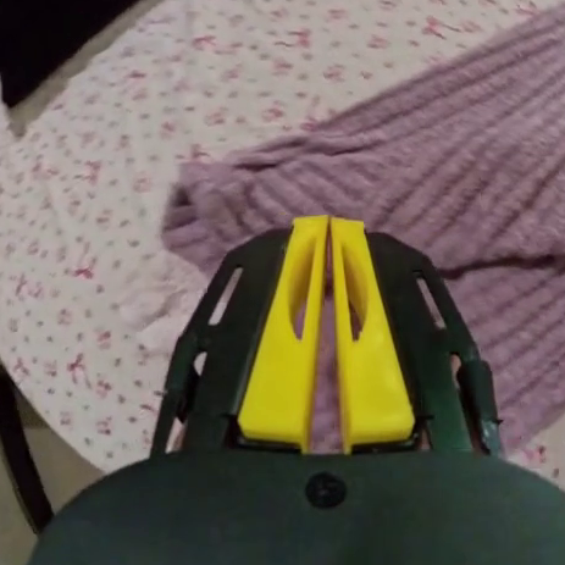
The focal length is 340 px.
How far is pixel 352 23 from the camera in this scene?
0.253 metres

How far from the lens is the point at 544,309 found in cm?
17.6

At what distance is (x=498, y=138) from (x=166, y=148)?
0.282 m

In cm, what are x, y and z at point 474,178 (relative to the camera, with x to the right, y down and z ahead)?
(13.3, -7.0, 20.6)

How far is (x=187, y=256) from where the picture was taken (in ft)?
0.810

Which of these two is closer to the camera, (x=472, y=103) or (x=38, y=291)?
(x=472, y=103)

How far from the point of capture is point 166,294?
0.846ft

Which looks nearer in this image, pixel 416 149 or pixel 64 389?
pixel 416 149

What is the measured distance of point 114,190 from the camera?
30.4 centimetres

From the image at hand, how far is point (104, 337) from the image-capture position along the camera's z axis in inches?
11.40

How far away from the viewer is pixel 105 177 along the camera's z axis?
12.20 inches

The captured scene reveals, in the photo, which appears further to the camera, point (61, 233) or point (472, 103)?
point (61, 233)

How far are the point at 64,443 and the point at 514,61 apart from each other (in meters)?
0.547

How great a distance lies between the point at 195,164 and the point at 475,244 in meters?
0.223

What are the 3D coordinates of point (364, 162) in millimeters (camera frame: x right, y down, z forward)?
(58, -86, 231)

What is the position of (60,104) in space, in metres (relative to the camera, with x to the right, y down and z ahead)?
(-0.294, -0.211, 0.354)

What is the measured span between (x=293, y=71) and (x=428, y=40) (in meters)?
0.125

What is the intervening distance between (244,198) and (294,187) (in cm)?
3.8

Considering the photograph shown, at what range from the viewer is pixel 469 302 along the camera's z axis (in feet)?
0.618

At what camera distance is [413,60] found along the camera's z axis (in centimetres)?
23.4

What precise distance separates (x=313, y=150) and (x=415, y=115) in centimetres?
8.4
